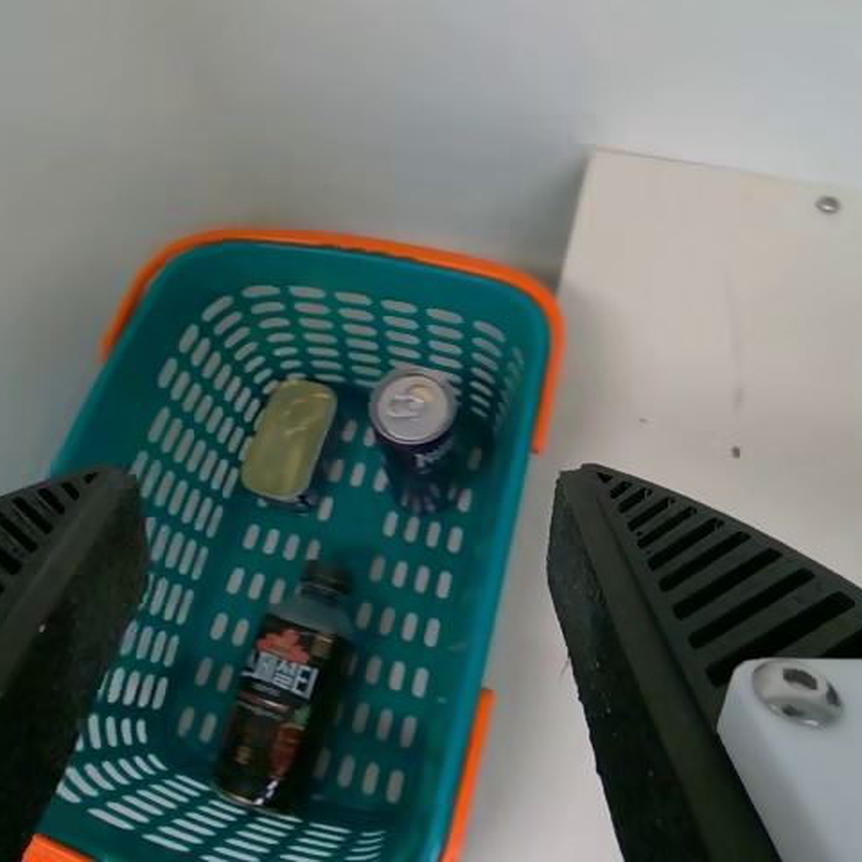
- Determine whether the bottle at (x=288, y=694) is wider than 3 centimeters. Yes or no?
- yes
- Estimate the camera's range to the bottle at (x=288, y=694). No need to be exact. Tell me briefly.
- Relative to the camera, the bottle at (x=288, y=694) sits at a depth of 18 inches.
